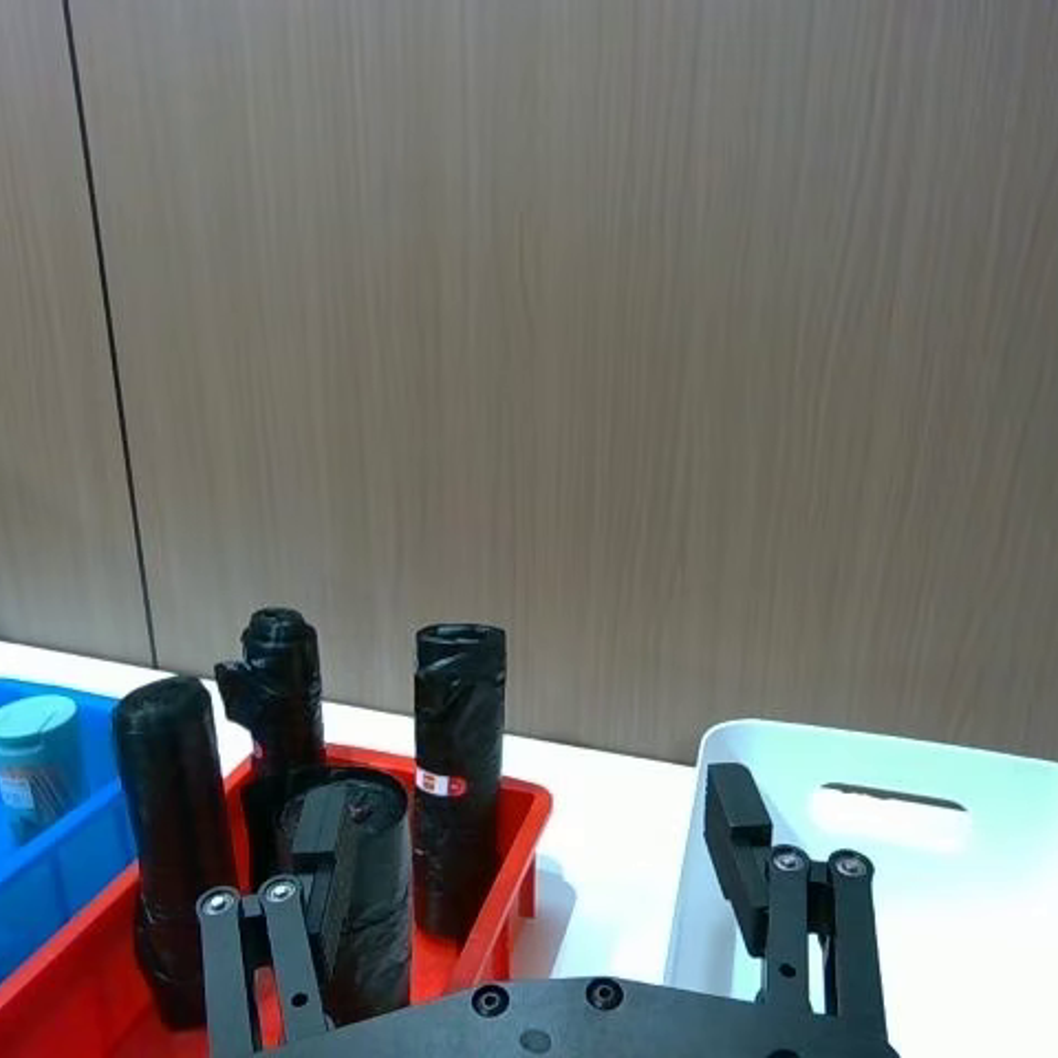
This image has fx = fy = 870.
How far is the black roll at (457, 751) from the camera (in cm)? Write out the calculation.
True span ~ 16.2 cm
Edge pixels: (450, 935), (462, 624)
Span in pixels = sqrt((462 - 450)**2 + (935 - 624)**2) = 311 px
Distance = focal length * true span / span in pixels = 870 * 16.2 / 311 = 45.3 cm
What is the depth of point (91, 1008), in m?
0.370
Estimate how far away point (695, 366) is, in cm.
53.5
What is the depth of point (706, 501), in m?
0.559
